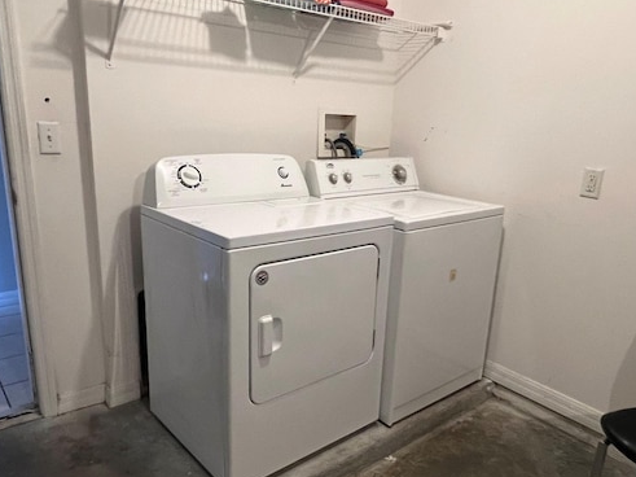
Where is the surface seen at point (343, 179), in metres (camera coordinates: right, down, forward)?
(0.12, -0.27, 2.25)

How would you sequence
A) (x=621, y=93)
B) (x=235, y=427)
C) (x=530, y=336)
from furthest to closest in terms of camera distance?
(x=530, y=336) → (x=621, y=93) → (x=235, y=427)

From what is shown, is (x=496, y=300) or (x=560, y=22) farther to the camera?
(x=496, y=300)

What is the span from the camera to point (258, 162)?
6.69 feet

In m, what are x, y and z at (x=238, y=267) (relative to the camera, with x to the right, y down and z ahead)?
(-0.22, 0.08, 1.42)

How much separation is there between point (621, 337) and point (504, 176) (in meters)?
0.82

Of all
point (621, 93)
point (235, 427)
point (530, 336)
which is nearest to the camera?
point (235, 427)

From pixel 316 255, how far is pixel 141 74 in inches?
38.7

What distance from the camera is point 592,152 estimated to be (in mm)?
1909

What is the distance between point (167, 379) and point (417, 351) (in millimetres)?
976

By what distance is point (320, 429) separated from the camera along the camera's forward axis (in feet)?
5.84

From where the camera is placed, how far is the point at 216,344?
1.52m

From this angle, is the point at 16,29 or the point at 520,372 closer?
the point at 16,29

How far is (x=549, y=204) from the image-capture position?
6.80ft

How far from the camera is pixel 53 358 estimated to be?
1.97 meters

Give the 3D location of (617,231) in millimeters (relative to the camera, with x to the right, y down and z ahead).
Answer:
(1149, -27, 1864)

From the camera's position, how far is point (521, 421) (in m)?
2.09

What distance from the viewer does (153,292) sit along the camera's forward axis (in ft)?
6.16

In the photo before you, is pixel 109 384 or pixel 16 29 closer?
pixel 16 29

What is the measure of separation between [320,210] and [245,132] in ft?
1.95

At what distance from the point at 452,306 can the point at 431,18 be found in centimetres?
142

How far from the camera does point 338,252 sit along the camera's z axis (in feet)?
5.43

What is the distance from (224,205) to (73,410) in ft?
3.47
